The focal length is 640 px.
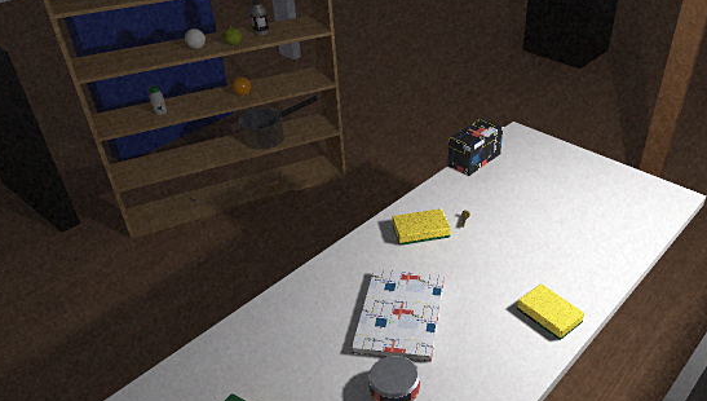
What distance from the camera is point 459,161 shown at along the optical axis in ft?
5.048

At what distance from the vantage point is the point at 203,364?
3.704 ft

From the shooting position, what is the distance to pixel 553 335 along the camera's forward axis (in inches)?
43.85

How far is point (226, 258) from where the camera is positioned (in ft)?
8.037

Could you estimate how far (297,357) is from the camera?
1124 millimetres

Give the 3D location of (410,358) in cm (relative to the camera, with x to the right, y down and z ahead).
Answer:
(9.9, 27.7, 110.0)

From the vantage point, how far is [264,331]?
3.868 ft

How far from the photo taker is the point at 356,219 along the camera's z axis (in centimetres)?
259.1

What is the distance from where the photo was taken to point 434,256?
51.65 inches

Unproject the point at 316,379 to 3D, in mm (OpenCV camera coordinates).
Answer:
(-63, 303, 1082)

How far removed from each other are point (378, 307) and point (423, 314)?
87mm

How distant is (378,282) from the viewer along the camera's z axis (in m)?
1.240

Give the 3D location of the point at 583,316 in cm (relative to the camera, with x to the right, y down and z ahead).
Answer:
(42.1, 21.2, 112.3)
